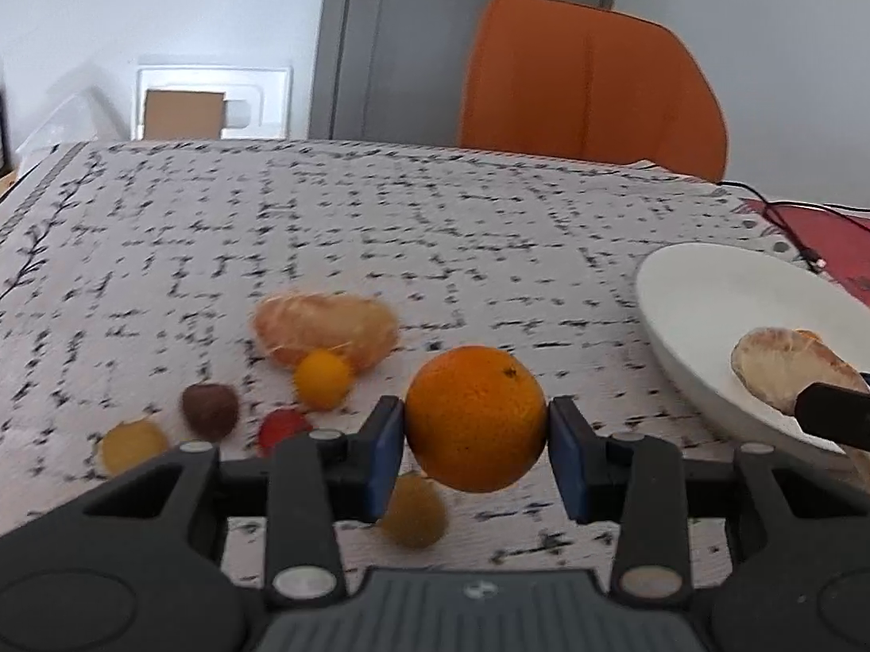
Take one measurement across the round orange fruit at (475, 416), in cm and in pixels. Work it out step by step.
Actual size ≈ 3.8 cm
Endpoints: (475, 345), (475, 493)
Apparent size = 493 - 345 = 148 px
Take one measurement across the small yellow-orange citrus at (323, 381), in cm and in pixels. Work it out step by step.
Actual size ≈ 2.4 cm
Endpoints: (298, 366), (346, 394)
Apparent size = √((346 - 298)² + (394 - 366)²) = 56 px
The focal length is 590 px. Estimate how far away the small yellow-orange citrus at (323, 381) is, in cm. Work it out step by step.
Depth = focal length × actual size / apparent size = 590 × 2.4 / 56 = 25.3 cm
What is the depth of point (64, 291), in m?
0.27
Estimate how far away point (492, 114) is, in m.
0.74
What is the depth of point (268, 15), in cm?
148.6
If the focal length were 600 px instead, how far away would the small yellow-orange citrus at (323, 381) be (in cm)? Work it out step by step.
Depth = focal length × actual size / apparent size = 600 × 2.4 / 56 = 25.7 cm
